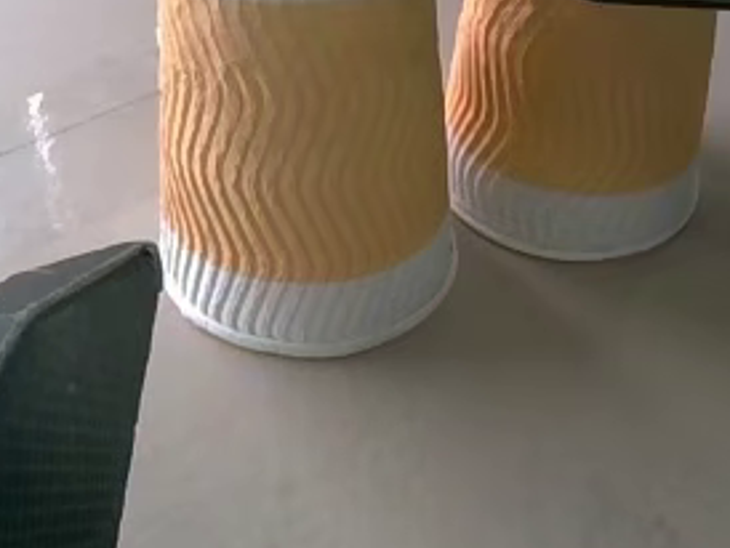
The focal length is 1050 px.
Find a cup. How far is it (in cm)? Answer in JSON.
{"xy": [305, 160], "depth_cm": 22.0}
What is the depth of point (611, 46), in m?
0.24
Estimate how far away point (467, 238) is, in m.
0.29
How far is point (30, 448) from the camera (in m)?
0.07
